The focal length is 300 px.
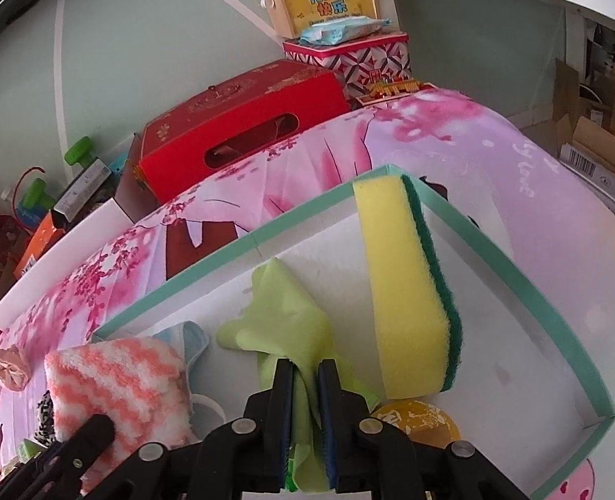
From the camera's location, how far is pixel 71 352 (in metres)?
0.121

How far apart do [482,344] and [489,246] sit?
58 millimetres

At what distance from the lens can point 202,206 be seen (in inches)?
12.59

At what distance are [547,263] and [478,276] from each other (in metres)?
0.060

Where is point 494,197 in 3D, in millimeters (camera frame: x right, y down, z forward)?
(155, -48, 214)

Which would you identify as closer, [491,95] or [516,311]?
[516,311]

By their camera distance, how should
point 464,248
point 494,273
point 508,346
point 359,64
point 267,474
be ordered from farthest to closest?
1. point 359,64
2. point 464,248
3. point 494,273
4. point 508,346
5. point 267,474

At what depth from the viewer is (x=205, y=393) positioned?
0.175 metres

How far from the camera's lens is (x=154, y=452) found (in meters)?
0.057

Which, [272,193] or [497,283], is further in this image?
[272,193]

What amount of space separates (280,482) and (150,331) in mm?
209

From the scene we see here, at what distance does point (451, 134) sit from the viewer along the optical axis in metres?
0.285

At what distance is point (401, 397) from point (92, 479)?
17.3 centimetres

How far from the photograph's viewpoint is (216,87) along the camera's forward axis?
1.799 ft

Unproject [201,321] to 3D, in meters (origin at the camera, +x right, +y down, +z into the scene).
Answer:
(-0.081, 0.053, 0.215)

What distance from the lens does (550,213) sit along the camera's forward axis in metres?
0.190

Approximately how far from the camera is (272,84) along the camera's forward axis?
44.4 centimetres

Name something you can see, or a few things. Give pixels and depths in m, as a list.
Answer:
- green cloth (290, 335): 0.138 m
